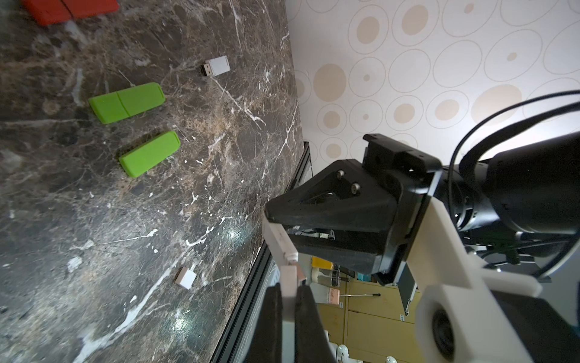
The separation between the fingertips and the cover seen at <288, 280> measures 0.9 centimeters.
